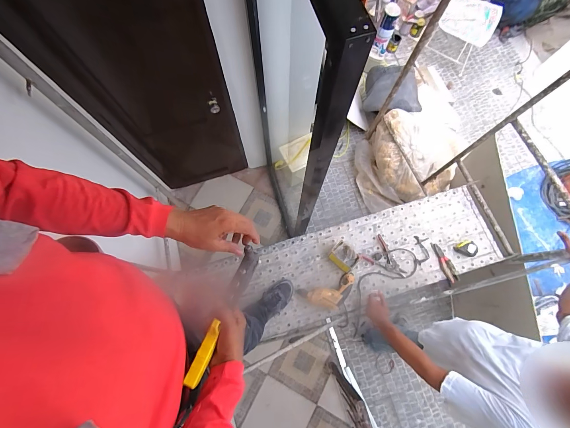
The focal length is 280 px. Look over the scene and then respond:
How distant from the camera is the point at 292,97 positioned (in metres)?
1.871

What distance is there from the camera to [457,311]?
6.406ft

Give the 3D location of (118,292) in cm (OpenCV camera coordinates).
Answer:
(-19.7, 9.2, 33.0)

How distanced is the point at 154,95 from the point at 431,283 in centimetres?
205.0

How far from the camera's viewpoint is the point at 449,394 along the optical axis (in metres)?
0.934

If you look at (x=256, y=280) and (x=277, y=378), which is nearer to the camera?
(x=256, y=280)

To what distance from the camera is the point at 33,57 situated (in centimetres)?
110.0

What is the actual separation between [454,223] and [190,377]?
155.8 cm

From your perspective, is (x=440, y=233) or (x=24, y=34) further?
(x=440, y=233)

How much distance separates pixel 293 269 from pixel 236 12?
4.251ft

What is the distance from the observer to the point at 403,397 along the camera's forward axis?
221.4 cm

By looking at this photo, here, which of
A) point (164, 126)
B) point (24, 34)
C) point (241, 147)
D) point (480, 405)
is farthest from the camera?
point (241, 147)

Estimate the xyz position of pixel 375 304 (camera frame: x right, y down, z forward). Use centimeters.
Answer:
(43.7, 43.4, 134.5)

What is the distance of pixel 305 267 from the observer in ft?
4.785

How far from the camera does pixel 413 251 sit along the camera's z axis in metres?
1.476

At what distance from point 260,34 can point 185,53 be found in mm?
479

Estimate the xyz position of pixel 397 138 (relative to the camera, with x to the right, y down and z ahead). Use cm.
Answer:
(91.9, -61.7, 228.5)

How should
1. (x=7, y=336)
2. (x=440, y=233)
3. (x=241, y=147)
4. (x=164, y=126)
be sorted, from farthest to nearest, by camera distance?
1. (x=241, y=147)
2. (x=164, y=126)
3. (x=440, y=233)
4. (x=7, y=336)

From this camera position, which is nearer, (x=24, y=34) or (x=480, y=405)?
(x=480, y=405)

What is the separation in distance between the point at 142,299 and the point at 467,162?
226.7 centimetres

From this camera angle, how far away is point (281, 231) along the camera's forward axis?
8.272ft

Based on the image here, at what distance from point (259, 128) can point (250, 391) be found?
2.015 meters

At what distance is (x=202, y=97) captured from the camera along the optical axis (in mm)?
1900
